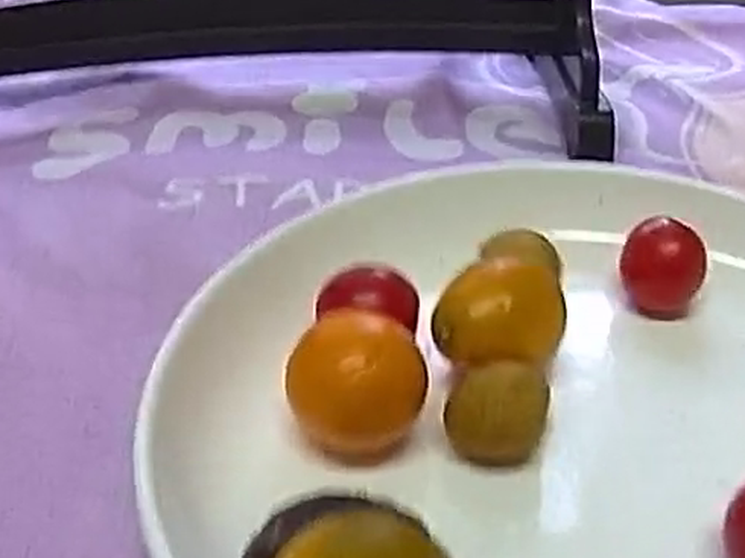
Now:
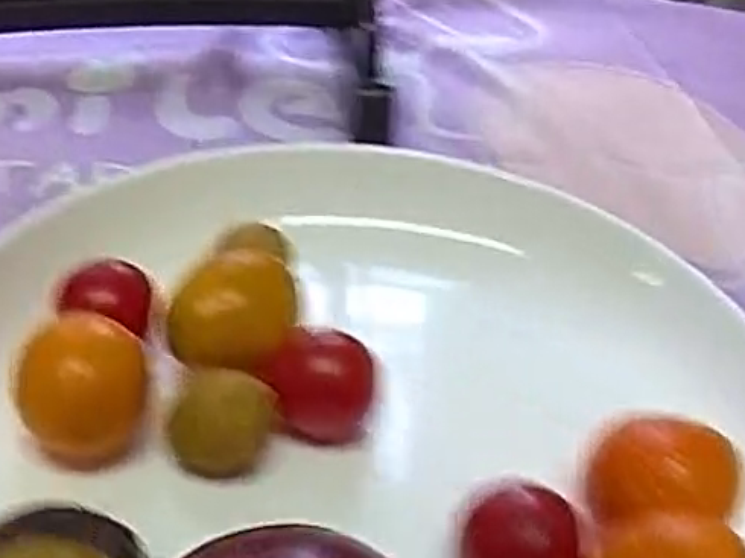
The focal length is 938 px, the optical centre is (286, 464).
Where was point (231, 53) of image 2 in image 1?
[450, 80]
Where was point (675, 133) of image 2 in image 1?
out of view
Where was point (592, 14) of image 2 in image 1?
out of view
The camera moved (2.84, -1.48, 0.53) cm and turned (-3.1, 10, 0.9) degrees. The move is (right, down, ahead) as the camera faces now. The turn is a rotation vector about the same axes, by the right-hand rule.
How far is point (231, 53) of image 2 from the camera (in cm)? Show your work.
Same point in image 1: (450, 80)
Lens distortion: too large to triangulate
Depth ≈ 42.3 cm
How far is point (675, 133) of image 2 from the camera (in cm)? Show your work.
Same point in image 1: out of view, so can't triangulate
Depth ≈ 39.5 cm
